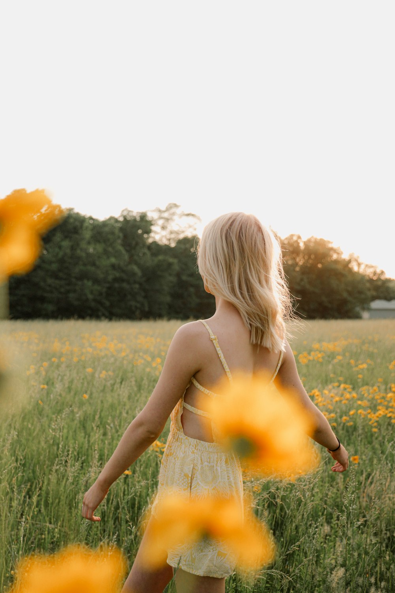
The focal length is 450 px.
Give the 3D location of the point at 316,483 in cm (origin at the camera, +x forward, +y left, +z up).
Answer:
(268, -71, -112)

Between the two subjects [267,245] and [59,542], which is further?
[59,542]

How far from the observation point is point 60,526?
2.22 meters

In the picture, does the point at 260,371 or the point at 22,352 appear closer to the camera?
the point at 260,371

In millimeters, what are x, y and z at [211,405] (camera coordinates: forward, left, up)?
(1500, -47, -366)

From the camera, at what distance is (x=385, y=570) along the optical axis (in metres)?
2.17

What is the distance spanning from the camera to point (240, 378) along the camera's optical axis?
60.1 inches

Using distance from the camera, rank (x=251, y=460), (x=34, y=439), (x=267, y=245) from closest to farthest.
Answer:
(x=267, y=245), (x=251, y=460), (x=34, y=439)

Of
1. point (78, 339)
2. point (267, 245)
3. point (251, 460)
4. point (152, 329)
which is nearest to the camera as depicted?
point (267, 245)

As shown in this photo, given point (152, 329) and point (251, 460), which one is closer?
point (251, 460)

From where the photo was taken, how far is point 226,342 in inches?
58.7

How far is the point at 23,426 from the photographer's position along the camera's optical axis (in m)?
3.42

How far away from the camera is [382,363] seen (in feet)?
23.9

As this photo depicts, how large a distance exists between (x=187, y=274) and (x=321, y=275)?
17292 millimetres

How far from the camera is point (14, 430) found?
3129 mm

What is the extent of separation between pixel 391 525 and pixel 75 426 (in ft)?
7.79

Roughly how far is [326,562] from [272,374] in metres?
1.12

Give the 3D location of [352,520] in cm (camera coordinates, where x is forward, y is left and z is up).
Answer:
(190, -66, -95)

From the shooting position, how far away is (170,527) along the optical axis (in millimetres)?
1474

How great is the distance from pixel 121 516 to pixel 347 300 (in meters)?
48.3

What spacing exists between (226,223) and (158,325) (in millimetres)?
14653

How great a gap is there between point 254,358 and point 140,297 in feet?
109

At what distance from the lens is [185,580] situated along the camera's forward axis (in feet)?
4.83
